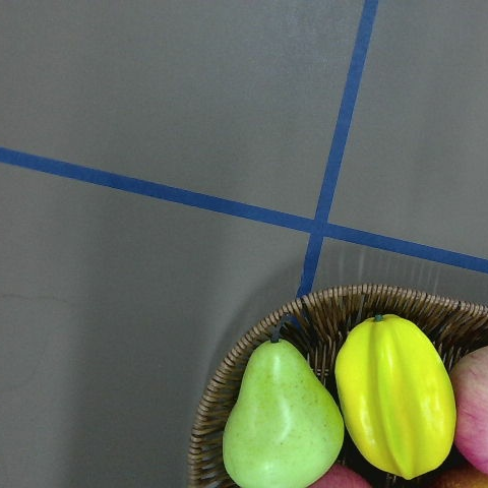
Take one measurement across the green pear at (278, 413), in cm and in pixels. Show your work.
Real span: about 6.7 cm
Endpoints: (230, 413), (340, 413)
Span in the image = 340 - 230 = 110 px
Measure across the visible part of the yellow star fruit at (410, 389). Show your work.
Real span: about 7.1 cm
Endpoints: (343, 419), (447, 373)
Span in the image = sqrt((447 - 343)^2 + (419 - 373)^2) = 114 px
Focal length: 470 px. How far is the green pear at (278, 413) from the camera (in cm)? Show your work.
Depth = focal length * real span / span in the image = 470 * 6.7 / 110 = 28.6 cm
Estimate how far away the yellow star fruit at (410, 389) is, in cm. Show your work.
Depth = focal length * real span / span in the image = 470 * 7.1 / 114 = 29.3 cm
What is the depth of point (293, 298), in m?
0.342
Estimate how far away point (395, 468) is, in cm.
28.4
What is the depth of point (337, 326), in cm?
32.7
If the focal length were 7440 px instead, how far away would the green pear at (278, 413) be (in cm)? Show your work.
Depth = focal length * real span / span in the image = 7440 * 6.7 / 110 = 453.2 cm
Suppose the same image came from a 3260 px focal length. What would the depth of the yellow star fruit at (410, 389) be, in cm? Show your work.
Depth = focal length * real span / span in the image = 3260 * 7.1 / 114 = 203.0 cm
